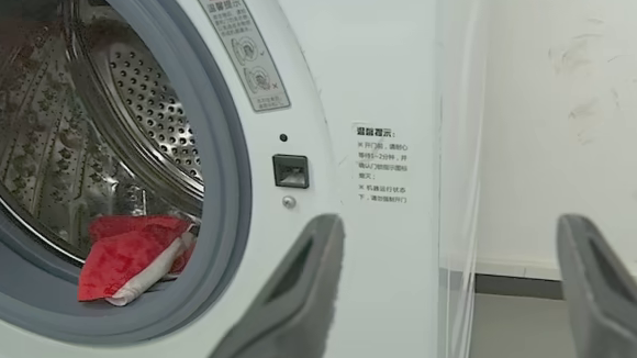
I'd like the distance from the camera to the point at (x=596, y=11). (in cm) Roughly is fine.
77
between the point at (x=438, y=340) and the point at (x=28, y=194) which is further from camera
point at (x=28, y=194)
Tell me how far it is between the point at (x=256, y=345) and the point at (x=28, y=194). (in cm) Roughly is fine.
68
